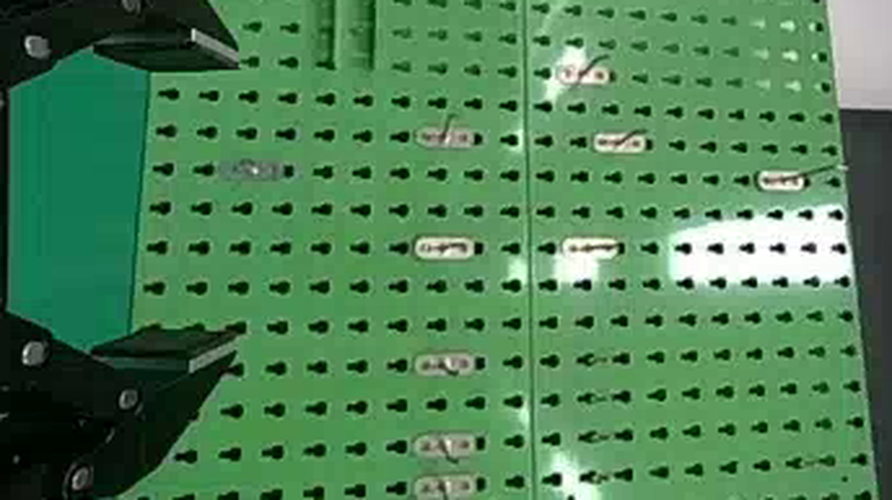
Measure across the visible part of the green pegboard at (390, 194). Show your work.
Actual size ≈ 108.9 cm
Endpoints: (146, 194), (844, 194)
Apparent size = 844 − 146 = 698 px
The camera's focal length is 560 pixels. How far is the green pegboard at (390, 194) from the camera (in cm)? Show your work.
Distance from the camera = focal length × actual size ÷ apparent size = 560 × 108.9 ÷ 698 = 87.4 cm
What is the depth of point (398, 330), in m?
0.81
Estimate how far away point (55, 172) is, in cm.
76.2
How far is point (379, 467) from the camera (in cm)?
77.3
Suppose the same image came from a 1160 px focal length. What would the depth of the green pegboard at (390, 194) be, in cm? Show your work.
Distance from the camera = focal length × actual size ÷ apparent size = 1160 × 108.9 ÷ 698 = 181.0 cm
